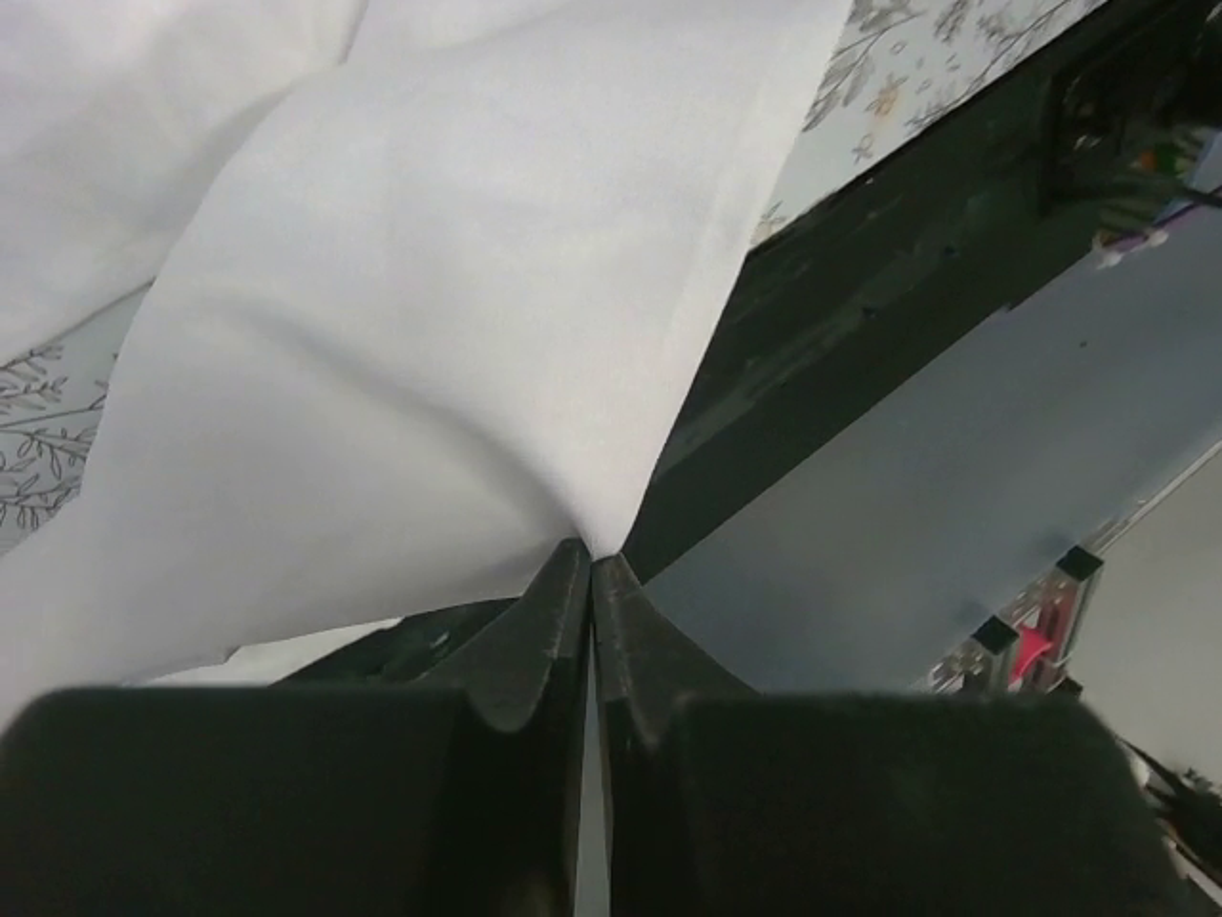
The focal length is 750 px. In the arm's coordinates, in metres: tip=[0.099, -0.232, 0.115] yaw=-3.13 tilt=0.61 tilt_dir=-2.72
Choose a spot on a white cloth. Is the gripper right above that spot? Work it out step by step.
White cloth: at (417, 339)
Spot straight below the gripper: (564, 528)
Error right in the picture ≈ -0.010 m
Error up in the picture ≈ 0.025 m
Picture right, in the arm's axes = (cos(yaw), sin(yaw)) = (cos(-3.13), sin(-3.13)) = (-1.000, -0.012)
Picture up, in the arm's axes = (-sin(yaw), cos(yaw)) = (0.012, -1.000)
Move = error right × picture right + error up × picture up = -0.010 × (-1.000, -0.012) + 0.025 × (0.012, -1.000) = (0.010, -0.025) m
Target = tip + move = (0.099, -0.232) + (0.010, -0.025) = (0.109, -0.257) m
Distance to move = √(0.010² + (-0.025)²) = 0.027 m
Lined up (within 0.02 m)? 0.027 ≥ 0.02, so no
